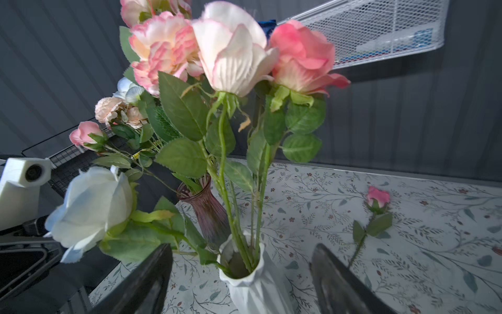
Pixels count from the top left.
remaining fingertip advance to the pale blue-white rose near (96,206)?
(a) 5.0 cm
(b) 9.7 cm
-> a
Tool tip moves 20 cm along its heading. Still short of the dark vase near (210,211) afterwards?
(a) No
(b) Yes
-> b
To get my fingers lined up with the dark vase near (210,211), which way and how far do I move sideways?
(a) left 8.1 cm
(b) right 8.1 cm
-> a
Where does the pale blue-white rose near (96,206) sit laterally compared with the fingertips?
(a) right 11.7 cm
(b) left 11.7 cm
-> b
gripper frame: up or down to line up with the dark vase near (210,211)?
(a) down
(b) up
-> a
